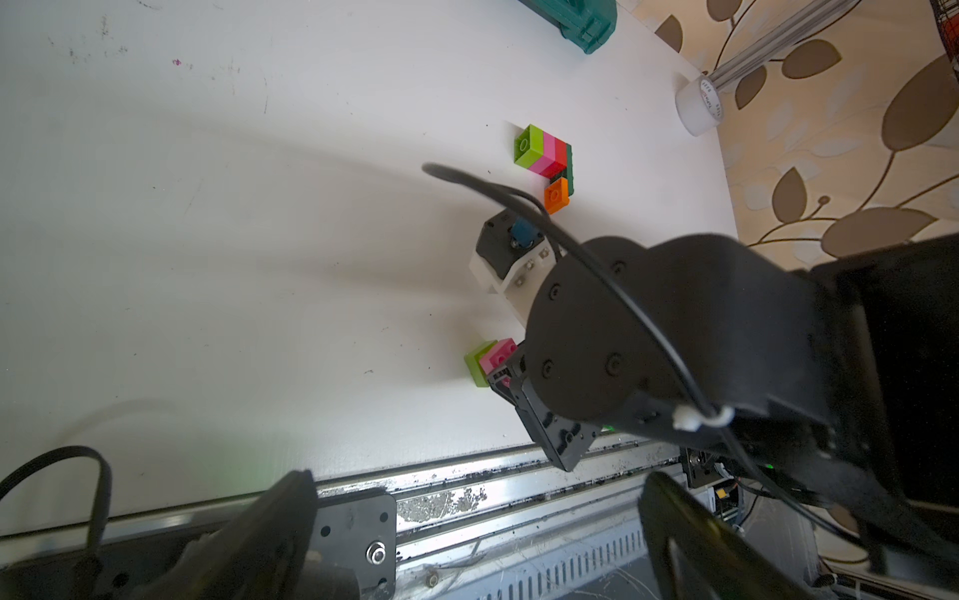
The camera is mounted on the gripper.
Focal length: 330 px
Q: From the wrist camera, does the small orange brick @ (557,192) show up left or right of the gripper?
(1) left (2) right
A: 2
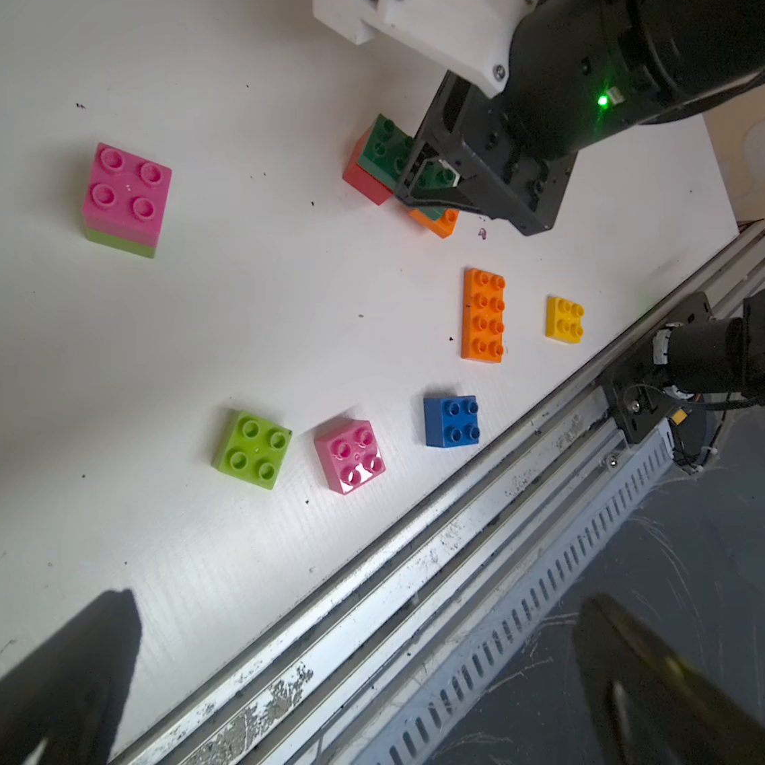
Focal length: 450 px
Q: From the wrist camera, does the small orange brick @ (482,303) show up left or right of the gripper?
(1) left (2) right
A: 2
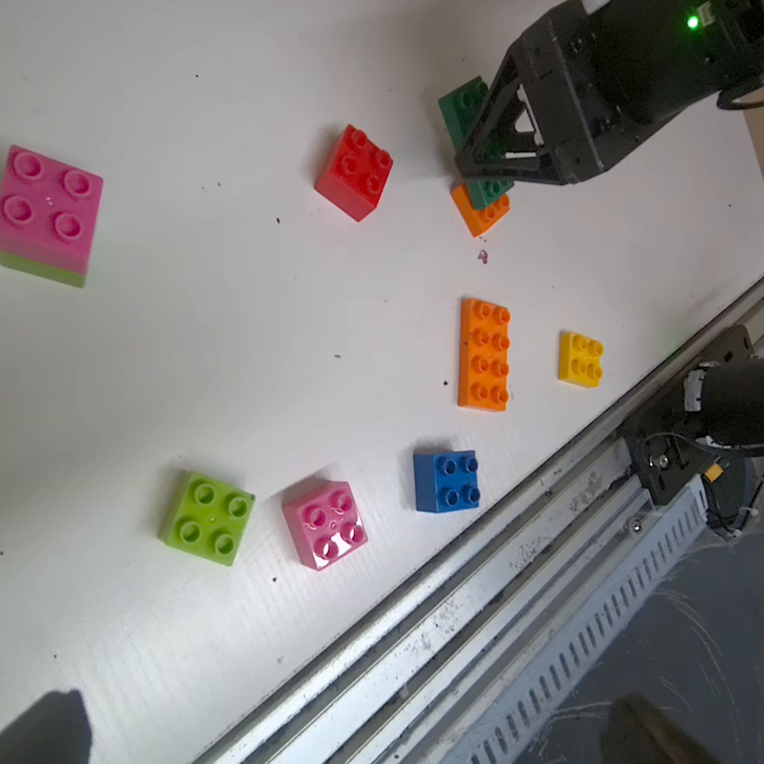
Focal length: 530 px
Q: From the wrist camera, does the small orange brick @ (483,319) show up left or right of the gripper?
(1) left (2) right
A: 2
